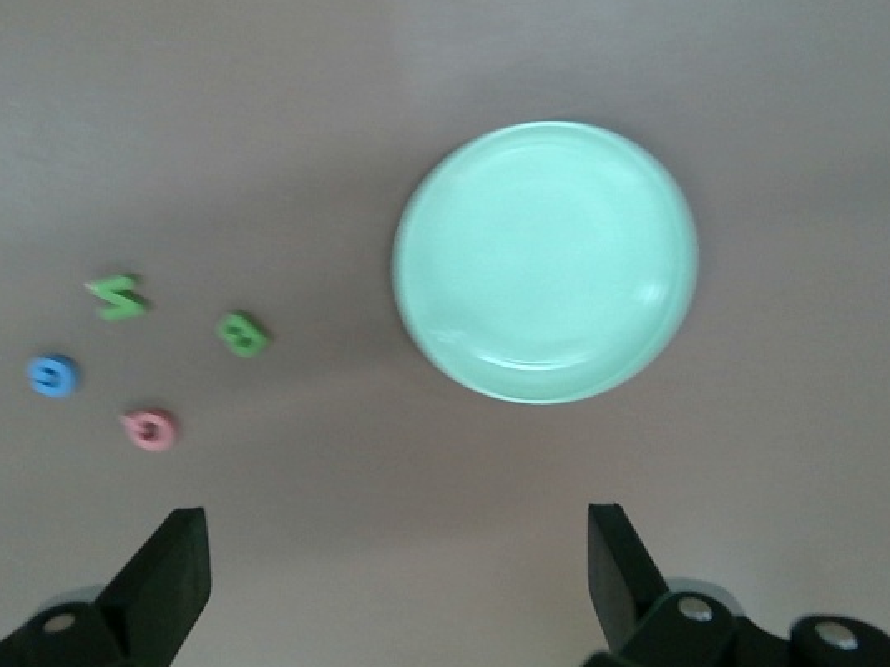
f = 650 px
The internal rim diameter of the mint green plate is 0.190 metres.
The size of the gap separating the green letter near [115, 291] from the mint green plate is 0.188 metres.
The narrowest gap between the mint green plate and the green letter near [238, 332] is 0.105 metres.
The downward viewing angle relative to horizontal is 69 deg.
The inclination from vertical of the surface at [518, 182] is 87 deg.
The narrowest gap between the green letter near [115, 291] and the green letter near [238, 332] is 0.055 metres.
